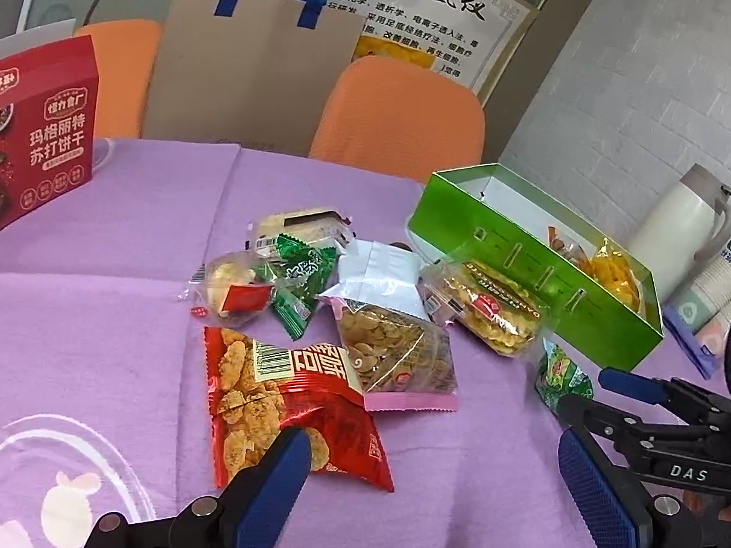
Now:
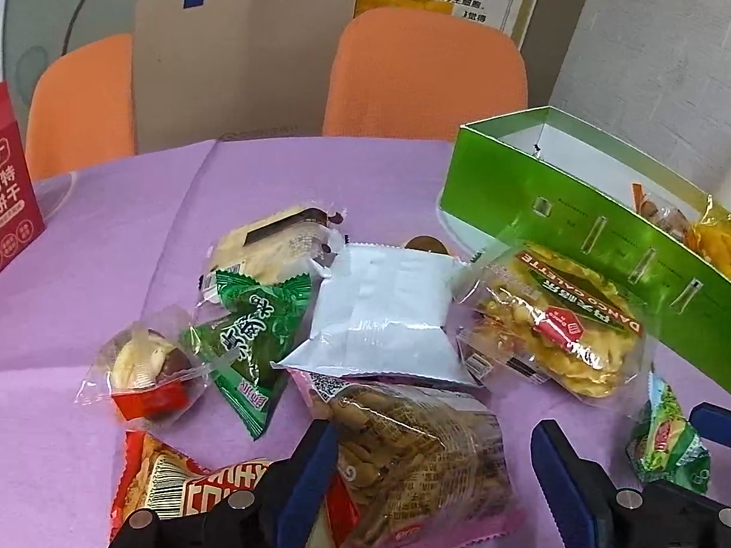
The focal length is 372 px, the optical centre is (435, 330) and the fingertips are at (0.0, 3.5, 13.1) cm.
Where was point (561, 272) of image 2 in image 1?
[491, 277]
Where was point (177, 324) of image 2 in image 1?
[256, 259]
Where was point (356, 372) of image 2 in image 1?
[369, 303]
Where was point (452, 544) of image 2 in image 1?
[422, 403]
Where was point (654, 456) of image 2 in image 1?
[553, 379]
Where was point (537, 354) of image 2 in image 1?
[470, 322]
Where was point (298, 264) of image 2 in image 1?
[328, 242]
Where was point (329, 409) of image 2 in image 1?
[352, 319]
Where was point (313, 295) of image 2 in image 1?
[336, 262]
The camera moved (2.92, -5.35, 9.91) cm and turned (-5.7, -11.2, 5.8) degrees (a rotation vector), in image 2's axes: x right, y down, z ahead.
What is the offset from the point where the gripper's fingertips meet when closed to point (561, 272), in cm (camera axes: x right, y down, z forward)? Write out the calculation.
In image 1: (491, 277)
Lens distortion: small
Corrected for the turn = (491, 277) rotated by (5.7, 11.2, -5.8) degrees = (562, 225)
Shift in y = 225 − 272 = -47 px
Pixels from centre = 225 − 330 = -105 px
Depth = (focal length × move down − pixels from centre × move ahead) / shift = (372 × (-5.35) − (-105) × 9.91) / (-47) = (-1990.2 − (-1040.55)) / (-47) = -949.65 / (-47) = 20.2 cm
Right of the camera ≈ 7.2 cm
Down from the camera ≈ -3.3 cm
From the fingertips = (right, down, depth) − fingertips = (7.2, -3.3, 20.2) − (0.0, 3.5, 13.1) = (7.2, -6.8, 7.1) cm
If I closed now, would that point be between the fingertips? no
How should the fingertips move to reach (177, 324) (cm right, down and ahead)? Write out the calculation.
In image 1: (256, 259)
Lens distortion: too large to triangulate
Estimated depth ≈ 12.3 cm
Right of the camera ≈ -10.3 cm
Down from the camera ≈ -0.2 cm
From the fingertips = (right, down, depth) − fingertips = (-10.3, -0.2, 12.3) − (0.0, 3.5, 13.1) = (-10.3, -3.7, -0.8) cm
If I closed now, would that point be between the fingertips? no
